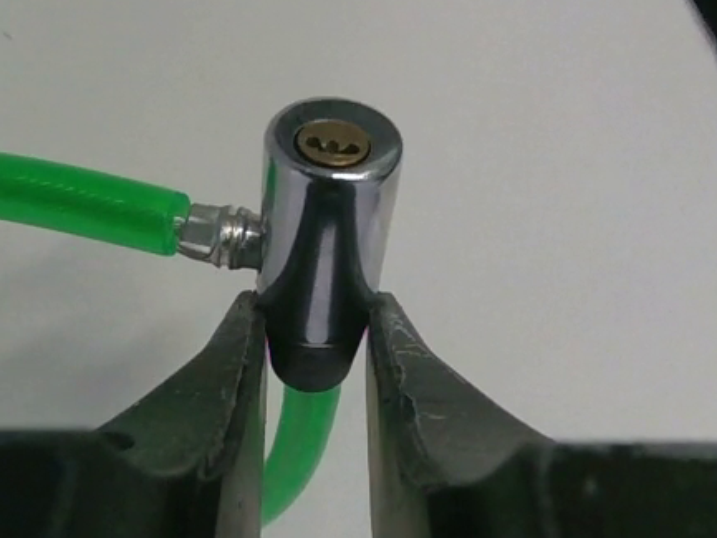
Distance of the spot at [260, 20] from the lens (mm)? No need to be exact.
around 213 mm
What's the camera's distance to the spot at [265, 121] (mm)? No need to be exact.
around 224 mm
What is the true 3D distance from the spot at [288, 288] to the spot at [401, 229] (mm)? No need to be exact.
around 118 mm
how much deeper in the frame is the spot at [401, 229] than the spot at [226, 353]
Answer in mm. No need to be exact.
around 125 mm
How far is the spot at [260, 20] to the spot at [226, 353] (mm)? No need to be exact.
around 138 mm
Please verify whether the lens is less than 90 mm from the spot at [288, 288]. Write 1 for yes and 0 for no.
0
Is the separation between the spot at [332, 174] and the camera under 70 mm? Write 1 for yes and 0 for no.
0
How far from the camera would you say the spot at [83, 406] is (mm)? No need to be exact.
around 264 mm
